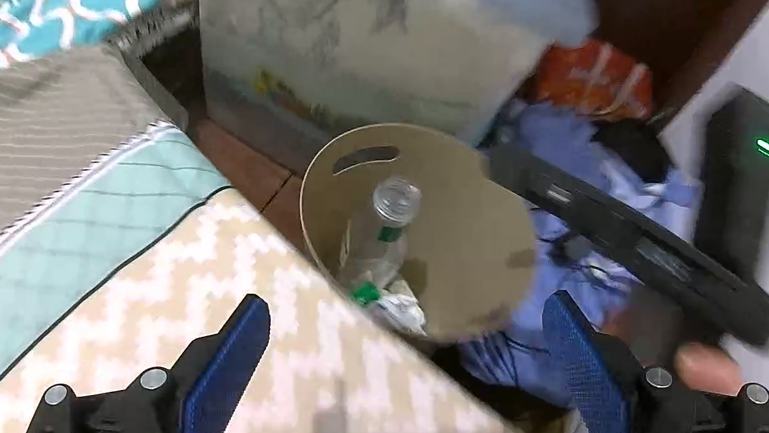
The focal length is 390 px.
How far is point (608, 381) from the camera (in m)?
0.070
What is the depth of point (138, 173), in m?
0.238
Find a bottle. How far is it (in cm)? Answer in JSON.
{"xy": [374, 243], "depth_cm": 38.9}
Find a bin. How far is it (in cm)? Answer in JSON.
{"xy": [469, 266], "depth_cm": 41.7}
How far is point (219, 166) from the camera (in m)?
0.527
